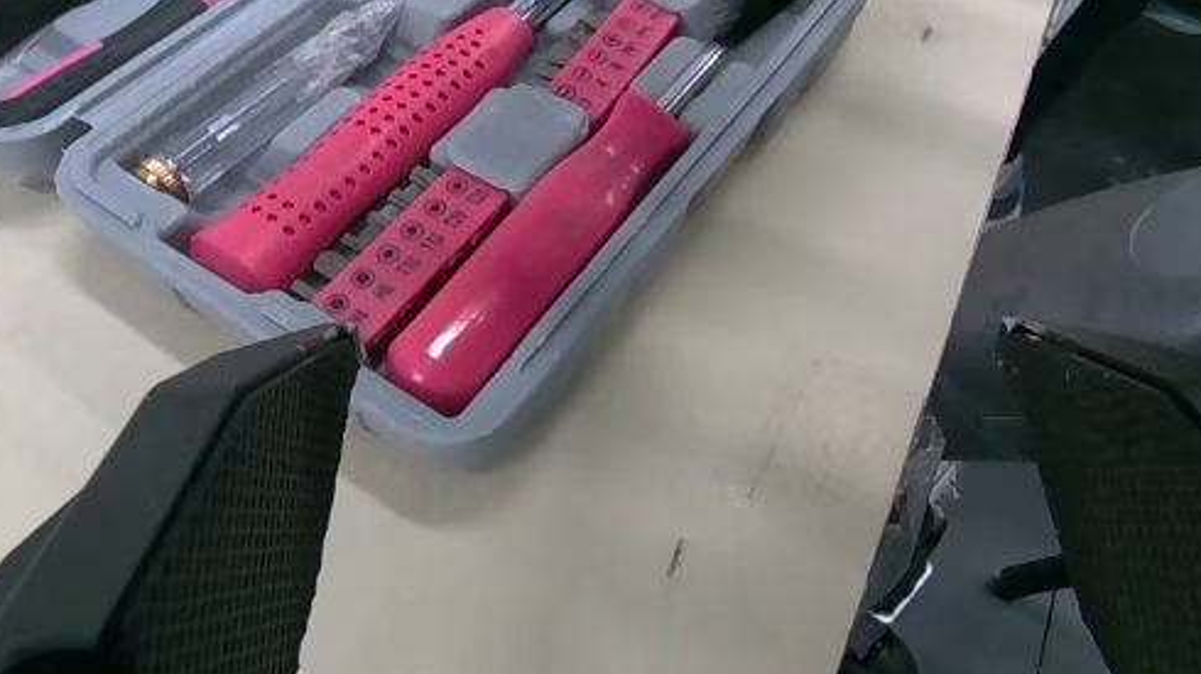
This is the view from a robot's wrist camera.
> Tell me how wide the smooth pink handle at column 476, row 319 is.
My estimate is 0.018 m.
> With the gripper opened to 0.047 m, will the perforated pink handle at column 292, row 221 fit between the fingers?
yes
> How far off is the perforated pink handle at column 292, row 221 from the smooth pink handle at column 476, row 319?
approx 0.046 m
